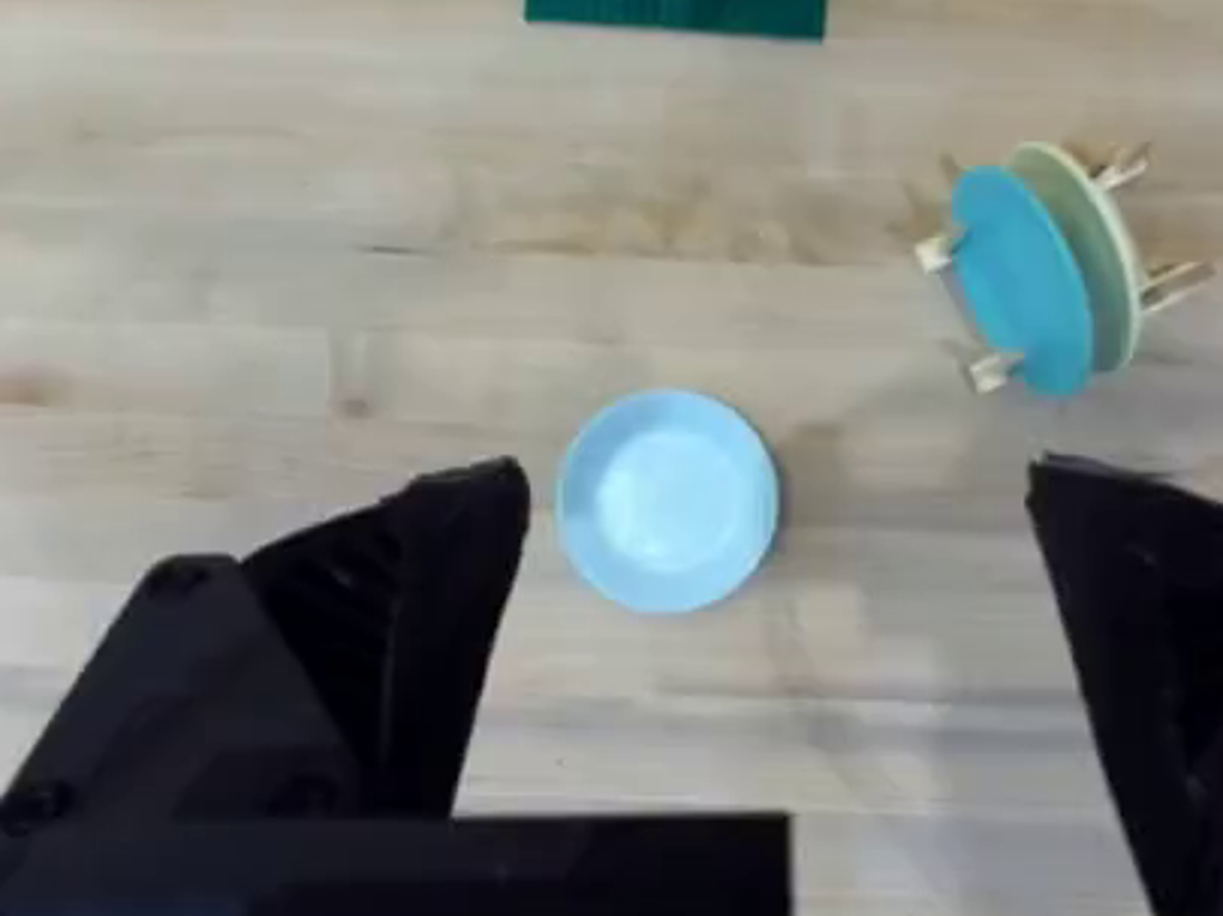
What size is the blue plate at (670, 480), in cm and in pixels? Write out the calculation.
True size ≈ 11.3 cm
Edge pixels: (665, 393), (665, 613)
Size in the image = 613 - 393 = 220 px
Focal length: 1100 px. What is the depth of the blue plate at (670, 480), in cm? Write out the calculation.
Depth = focal length · true size / size in the image = 1100 · 11.3 / 220 = 56.5 cm
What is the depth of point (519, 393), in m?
0.579
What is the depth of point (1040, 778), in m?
0.564
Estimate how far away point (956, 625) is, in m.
0.569
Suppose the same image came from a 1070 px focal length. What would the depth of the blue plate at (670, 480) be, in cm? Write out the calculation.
Depth = focal length · true size / size in the image = 1070 · 11.3 / 220 = 55.0 cm
